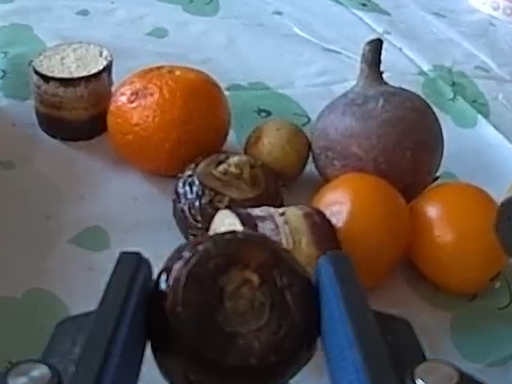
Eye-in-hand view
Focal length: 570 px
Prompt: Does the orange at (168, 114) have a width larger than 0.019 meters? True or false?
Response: true

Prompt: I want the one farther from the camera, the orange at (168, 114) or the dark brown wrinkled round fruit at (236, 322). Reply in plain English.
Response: The orange.

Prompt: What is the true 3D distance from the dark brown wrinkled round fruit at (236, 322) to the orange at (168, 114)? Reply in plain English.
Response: Around 0.106 meters.

